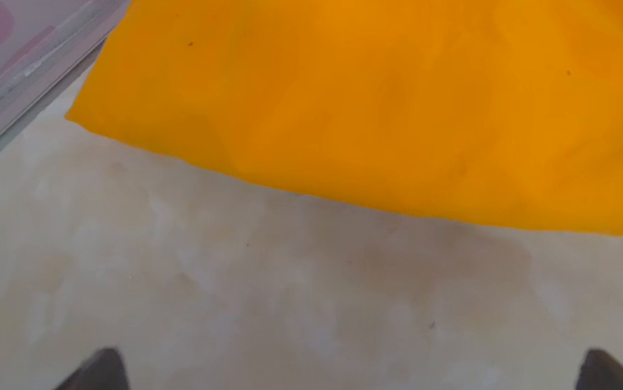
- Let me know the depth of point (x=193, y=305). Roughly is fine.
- 178 millimeters.
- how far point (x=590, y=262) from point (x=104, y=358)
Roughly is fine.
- 170 millimeters.
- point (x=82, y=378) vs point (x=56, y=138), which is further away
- Point (x=56, y=138).
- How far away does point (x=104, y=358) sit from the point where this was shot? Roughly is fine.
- 99 millimeters.
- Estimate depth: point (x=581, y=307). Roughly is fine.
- 174 millimeters.
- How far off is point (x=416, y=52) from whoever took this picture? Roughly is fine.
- 161 millimeters.
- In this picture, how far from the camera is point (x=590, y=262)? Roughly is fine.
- 182 millimeters.
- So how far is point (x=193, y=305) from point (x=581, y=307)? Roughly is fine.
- 140 millimeters.
